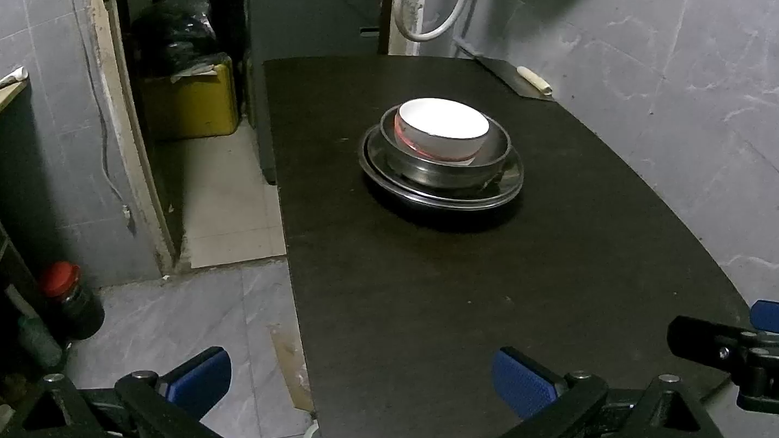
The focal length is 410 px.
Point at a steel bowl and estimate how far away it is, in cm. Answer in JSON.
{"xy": [431, 173], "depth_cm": 34.1}
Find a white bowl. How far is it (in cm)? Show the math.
Position in the image: (449, 131)
Edges: (397, 114), (483, 141)
Apparent size = sqrt((483 - 397)^2 + (141 - 114)^2) = 90 px
Physical size: about 8.1 cm
Depth = focal length * physical size / apparent size = 410 * 8.1 / 90 = 36.9 cm
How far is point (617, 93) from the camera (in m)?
0.484
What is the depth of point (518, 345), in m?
0.274
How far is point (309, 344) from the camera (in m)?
0.267
